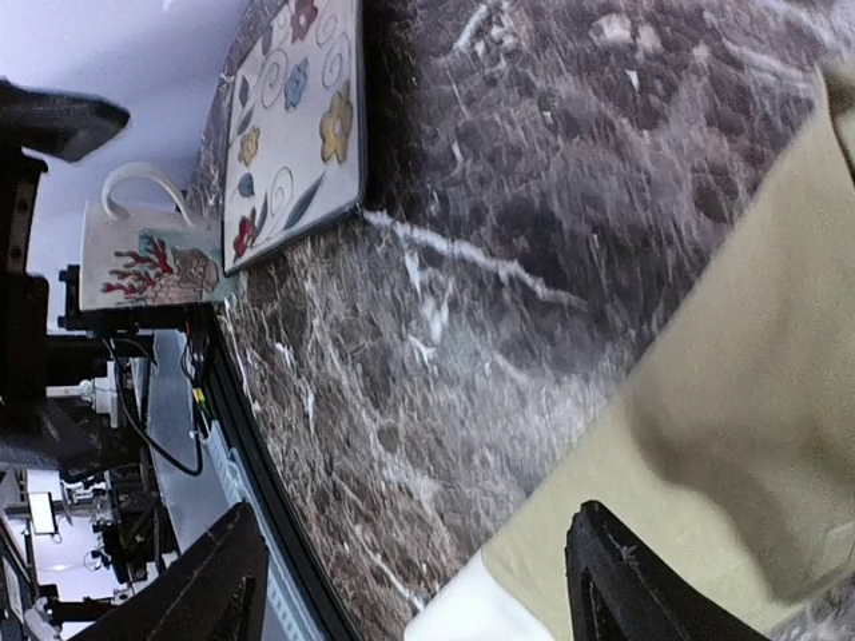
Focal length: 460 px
Does the TCP fall short of the cloth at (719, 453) after 3 centimeters along its heading? Return a boolean. False
In which direction and by how much should the end effector translate sideways to align with the cloth? Round it. Right by 8 centimeters.
